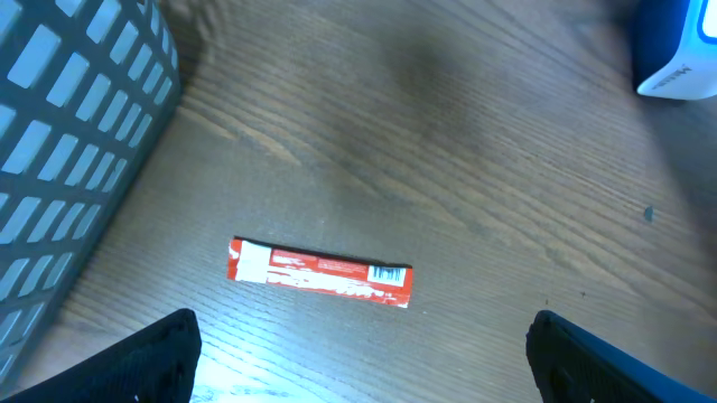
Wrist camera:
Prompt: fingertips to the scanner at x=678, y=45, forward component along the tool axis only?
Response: 28.0 cm.

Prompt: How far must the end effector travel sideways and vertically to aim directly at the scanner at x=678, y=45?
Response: 28.2 cm to the right, 5.7 cm up.

